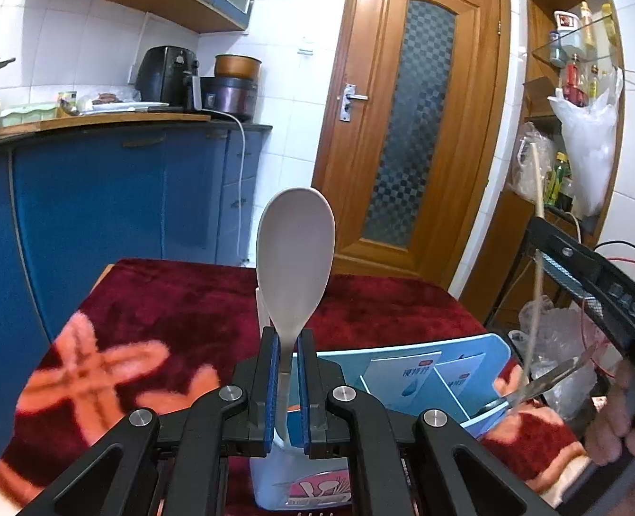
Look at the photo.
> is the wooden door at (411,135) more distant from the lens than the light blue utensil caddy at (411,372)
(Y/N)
Y
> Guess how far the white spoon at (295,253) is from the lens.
About 4.1 in from the camera.
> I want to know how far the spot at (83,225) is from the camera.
Around 18.9 in.
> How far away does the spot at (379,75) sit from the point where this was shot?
I'd estimate 43.8 in.
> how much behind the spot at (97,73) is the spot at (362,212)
About 26.8 in.
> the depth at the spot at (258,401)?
It's 3.0 in away.
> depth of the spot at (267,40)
The depth is 46.4 in.
